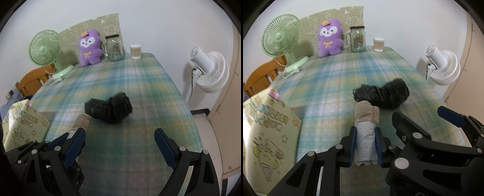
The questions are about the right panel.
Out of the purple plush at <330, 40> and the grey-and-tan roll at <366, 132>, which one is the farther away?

the purple plush

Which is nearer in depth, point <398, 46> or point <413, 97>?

point <413, 97>

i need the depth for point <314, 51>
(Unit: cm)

44.6 cm

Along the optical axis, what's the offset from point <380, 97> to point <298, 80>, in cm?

10.2 cm

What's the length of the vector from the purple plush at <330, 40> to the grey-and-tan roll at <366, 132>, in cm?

45.3 cm

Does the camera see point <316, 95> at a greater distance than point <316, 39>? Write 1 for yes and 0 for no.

0

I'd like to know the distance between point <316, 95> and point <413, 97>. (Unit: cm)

23.4 cm

